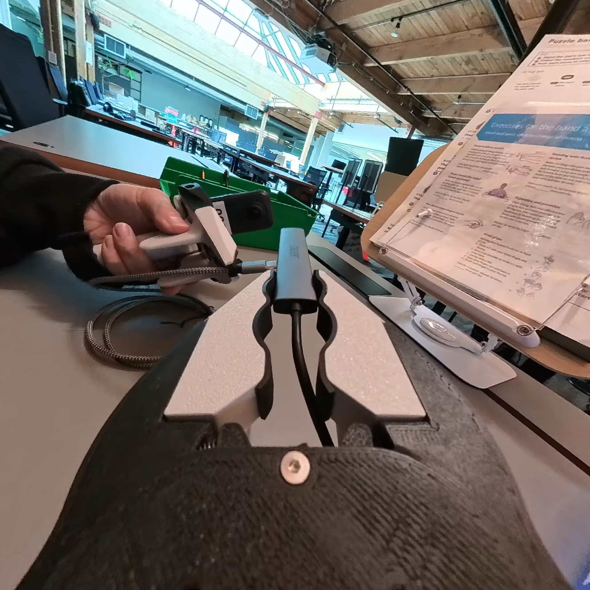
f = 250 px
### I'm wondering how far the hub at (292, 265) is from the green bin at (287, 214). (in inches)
14.9 inches

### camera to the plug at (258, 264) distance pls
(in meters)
0.160 meters

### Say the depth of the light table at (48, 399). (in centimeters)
15.2 centimeters

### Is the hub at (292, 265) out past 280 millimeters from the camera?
no

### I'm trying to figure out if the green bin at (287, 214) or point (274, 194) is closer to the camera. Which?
the green bin at (287, 214)

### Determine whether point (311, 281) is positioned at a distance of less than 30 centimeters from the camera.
yes

